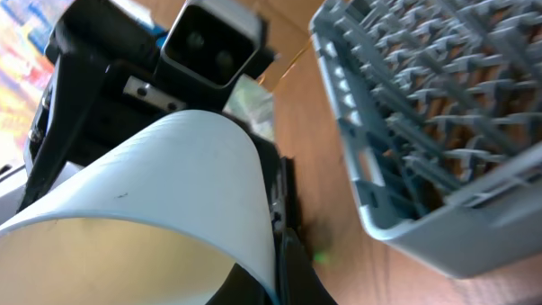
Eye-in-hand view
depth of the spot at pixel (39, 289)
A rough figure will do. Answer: 4 inches
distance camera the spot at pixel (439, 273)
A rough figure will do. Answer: 11 inches
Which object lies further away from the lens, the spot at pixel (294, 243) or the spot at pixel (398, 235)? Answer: the spot at pixel (398, 235)
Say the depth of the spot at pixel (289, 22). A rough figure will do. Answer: 30 inches
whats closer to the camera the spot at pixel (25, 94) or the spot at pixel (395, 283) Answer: the spot at pixel (395, 283)
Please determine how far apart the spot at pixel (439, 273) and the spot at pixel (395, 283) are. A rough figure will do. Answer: 2 inches
